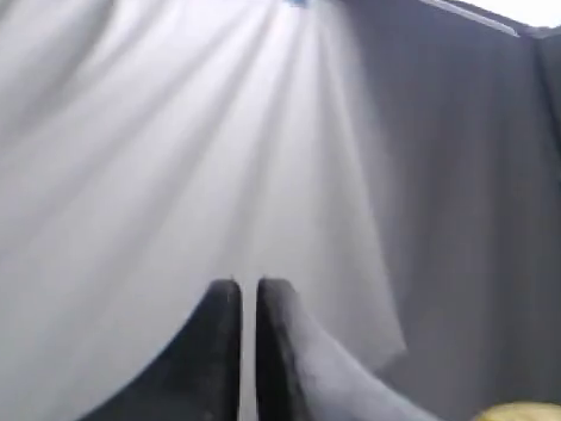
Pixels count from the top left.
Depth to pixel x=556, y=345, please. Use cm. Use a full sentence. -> Pixel x=556, y=345 has a depth from the camera of 110.6 cm.
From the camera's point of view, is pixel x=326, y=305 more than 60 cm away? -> Yes
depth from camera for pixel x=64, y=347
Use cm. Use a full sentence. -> In this image, the depth of pixel x=64, y=347 is roughly 79.7 cm.
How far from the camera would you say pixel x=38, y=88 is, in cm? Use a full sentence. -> The range from the camera to pixel x=38, y=88 is 77.4 cm.
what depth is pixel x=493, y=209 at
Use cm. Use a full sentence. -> In camera coordinates, pixel x=493, y=209 has a depth of 108.1 cm.
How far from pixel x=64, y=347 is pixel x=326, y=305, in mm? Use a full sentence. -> The segment joining pixel x=326, y=305 and pixel x=64, y=347 has a length of 408 mm.
